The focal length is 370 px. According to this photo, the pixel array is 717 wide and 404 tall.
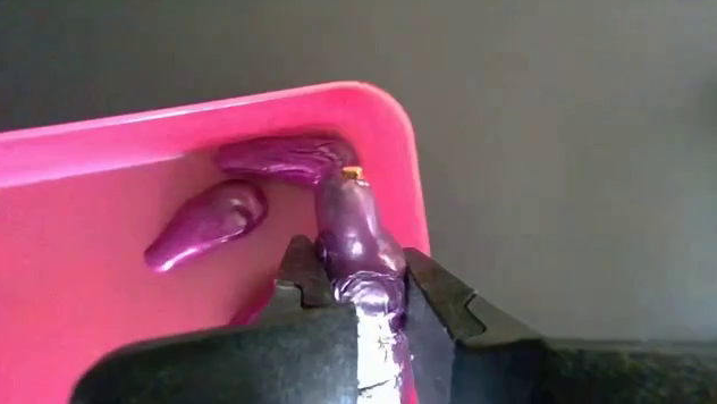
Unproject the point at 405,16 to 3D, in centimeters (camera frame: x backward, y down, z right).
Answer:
(-16.7, -8.4, 2.1)

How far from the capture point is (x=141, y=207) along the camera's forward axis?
163 millimetres

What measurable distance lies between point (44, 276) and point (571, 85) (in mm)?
258

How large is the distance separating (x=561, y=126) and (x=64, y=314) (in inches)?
9.77

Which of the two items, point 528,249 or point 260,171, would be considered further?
point 528,249

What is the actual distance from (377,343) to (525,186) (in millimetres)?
126

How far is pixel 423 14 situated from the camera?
16.8 cm

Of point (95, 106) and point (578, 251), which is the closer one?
point (95, 106)

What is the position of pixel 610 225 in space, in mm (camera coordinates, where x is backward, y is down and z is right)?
(-186, 12, 128)

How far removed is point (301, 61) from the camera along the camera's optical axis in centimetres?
16.5

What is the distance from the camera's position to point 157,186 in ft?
0.533

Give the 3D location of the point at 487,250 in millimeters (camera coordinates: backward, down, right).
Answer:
(-181, 24, 63)

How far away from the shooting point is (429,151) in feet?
0.572

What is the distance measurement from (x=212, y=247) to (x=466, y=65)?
143 mm

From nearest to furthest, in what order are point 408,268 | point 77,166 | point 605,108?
1. point 408,268
2. point 77,166
3. point 605,108

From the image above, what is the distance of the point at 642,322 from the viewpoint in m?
0.192

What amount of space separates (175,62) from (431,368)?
0.526 feet

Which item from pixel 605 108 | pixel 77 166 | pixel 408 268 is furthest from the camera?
pixel 605 108

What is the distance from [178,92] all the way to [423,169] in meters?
0.116

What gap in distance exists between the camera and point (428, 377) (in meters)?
0.076

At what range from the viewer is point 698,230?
19.0cm

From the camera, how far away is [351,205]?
0.089 m
